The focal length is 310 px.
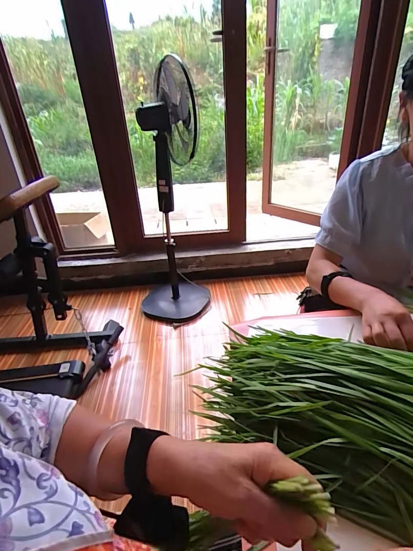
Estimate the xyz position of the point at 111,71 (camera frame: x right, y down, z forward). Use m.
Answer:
(-0.499, -1.074, 1.613)

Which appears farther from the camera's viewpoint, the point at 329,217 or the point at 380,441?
the point at 329,217

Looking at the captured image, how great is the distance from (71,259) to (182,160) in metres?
1.154

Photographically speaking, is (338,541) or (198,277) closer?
(338,541)

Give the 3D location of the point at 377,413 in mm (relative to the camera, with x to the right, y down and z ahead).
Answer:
(192, 155, 343)

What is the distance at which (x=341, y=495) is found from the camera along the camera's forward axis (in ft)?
1.075

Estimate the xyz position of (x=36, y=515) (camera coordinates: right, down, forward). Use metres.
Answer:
(-0.119, 0.167, 0.213)

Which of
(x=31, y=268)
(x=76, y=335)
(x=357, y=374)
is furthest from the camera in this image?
(x=76, y=335)

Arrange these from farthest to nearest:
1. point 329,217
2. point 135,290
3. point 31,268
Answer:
1. point 135,290
2. point 31,268
3. point 329,217

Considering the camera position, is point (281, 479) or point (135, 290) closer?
point (281, 479)

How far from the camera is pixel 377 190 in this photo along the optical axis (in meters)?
0.744

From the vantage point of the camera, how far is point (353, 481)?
32.6 cm

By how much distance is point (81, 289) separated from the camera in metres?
2.288

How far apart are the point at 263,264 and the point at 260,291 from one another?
25.1 cm

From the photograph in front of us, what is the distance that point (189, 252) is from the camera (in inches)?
87.10

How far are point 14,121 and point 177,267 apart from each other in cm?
132.9

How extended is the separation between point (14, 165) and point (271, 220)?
76.62 inches

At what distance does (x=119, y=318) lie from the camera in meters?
1.995

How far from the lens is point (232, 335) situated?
575 millimetres

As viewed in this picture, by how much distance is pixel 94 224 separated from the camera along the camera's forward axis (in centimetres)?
252.4

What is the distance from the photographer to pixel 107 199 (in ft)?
7.010

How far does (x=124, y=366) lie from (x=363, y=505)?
1.464m

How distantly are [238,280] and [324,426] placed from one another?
1830 mm
